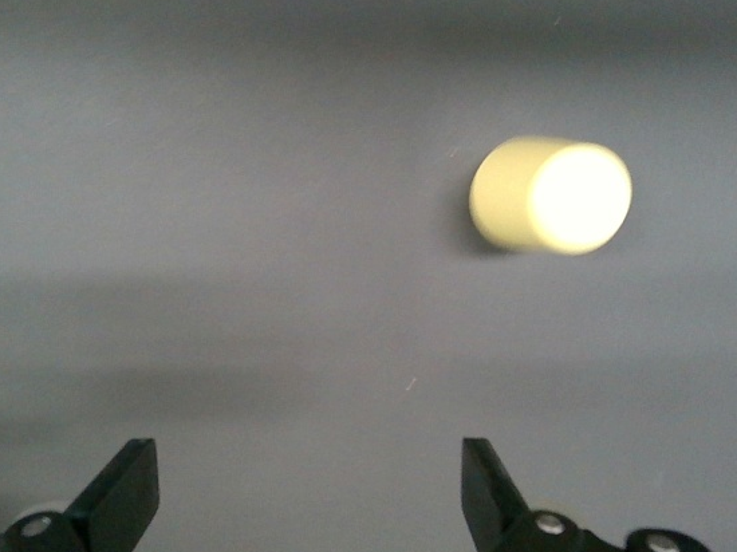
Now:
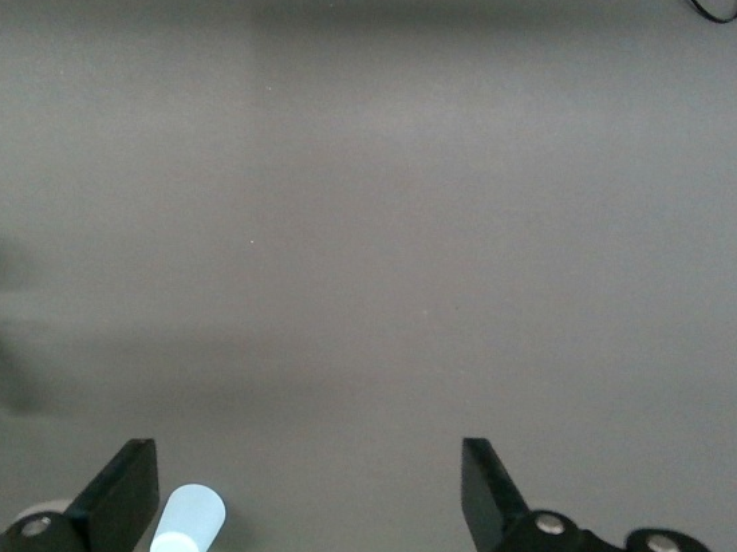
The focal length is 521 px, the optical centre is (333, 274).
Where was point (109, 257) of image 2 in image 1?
[181, 412]
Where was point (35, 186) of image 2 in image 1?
[63, 304]
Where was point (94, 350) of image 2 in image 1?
[154, 545]
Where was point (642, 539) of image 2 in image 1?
on the gripper
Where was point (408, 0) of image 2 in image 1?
[678, 20]
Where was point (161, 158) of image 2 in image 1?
[271, 262]
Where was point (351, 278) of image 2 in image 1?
[555, 437]
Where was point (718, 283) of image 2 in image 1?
out of view
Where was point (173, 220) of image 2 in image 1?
[286, 356]
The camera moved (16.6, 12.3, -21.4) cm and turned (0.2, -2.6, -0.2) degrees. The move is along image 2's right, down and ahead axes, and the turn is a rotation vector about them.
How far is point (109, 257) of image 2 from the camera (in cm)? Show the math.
In image 1: (181, 412)
Lens distortion: small
With the camera's turn undone = (181, 412) rotated by (-0.2, 2.6, 0.2) degrees = (206, 412)
Disparity in y = 412 - 257 = 155 px
Pixels from centre = 412 - 274 = 138 px
Depth = (focal length * move down - pixels from centre * move ahead) / disparity = (521 * 12.3 - 138 * (-21.4)) / 155 = (6408.3 - (-2953.2)) / 155 = 9361.5 / 155 = 60.4 cm
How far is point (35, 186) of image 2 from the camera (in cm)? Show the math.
In image 1: (63, 304)
Lens distortion: small
With the camera's turn undone = (63, 304) rotated by (-0.2, 2.6, 0.2) degrees = (92, 304)
Disparity in y = 304 - 186 = 118 px
Pixels from centre = 304 - 274 = 30 px
Depth = (focal length * move down - pixels from centre * move ahead) / disparity = (521 * 12.3 - 30 * (-21.4)) / 118 = (6408.3 - (-642)) / 118 = 7050.3 / 118 = 59.7 cm
